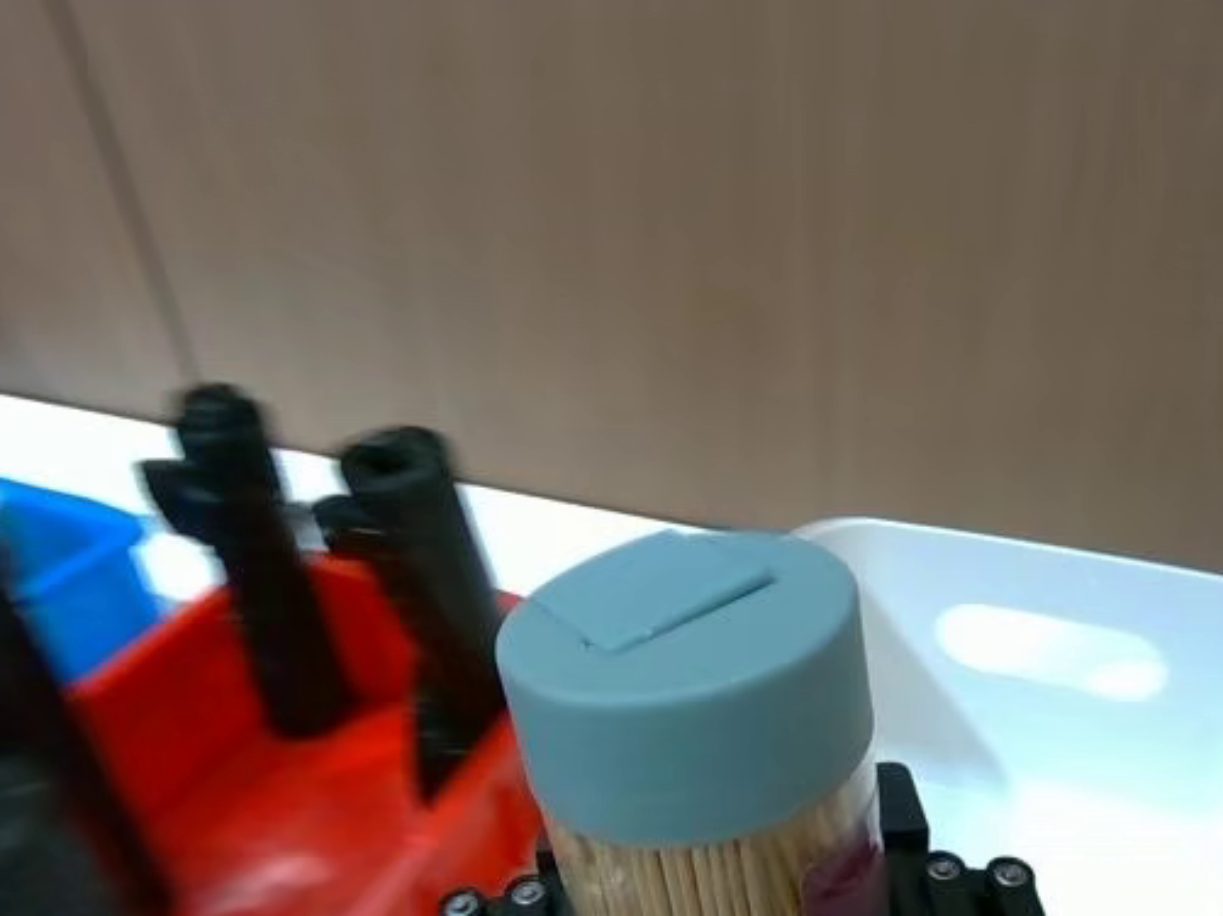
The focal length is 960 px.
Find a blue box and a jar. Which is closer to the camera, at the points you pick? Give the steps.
Blue box: at (81, 593), depth ≈ 44.1 cm
Jar: at (688, 676), depth ≈ 10.5 cm
Compare the depths: 10.5 < 44.1
Closer to the camera: jar
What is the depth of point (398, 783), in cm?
40.6
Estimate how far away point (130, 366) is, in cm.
69.4
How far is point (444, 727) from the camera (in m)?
0.35
